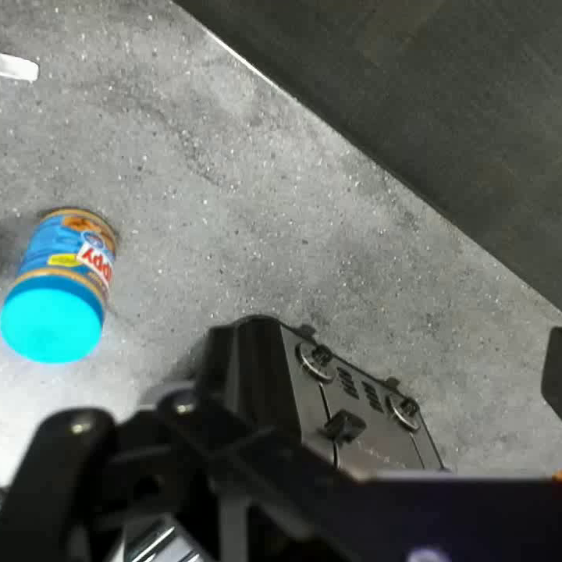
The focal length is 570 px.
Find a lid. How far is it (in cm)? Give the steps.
Pixel: (53, 311)
Endpoints: (1, 311), (100, 327)
Size in the image = √((100 − 1)² + (327 − 311)²) = 100 px
Real size ≈ 7.0 cm
Depth = focal length × real size ÷ size in the image = 570 × 7.0 ÷ 100 = 39.9 cm
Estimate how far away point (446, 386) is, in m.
0.717
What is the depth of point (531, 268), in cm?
151.2
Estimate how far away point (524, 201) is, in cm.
139.8
